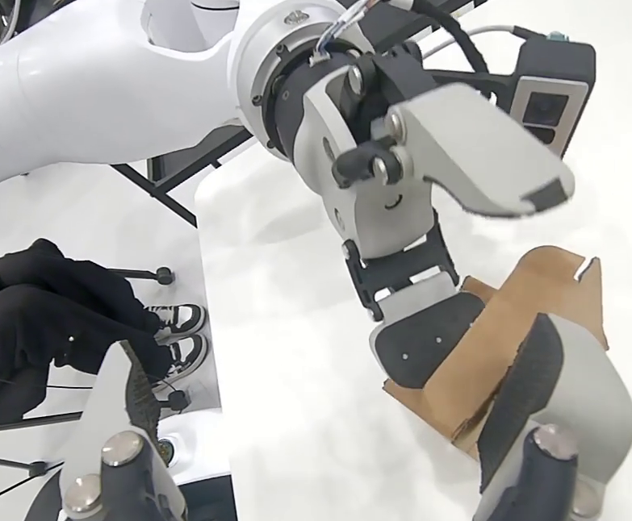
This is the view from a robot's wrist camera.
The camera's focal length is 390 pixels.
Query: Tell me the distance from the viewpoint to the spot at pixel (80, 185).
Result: 69.8 inches
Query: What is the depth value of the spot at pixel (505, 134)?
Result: 3.7 inches
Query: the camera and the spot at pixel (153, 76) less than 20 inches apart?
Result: Yes
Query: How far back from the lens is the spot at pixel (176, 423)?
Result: 26.4 inches
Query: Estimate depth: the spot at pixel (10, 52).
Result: 9.7 inches
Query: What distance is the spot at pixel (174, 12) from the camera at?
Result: 10.3 inches
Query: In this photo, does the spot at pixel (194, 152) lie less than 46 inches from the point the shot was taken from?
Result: Yes
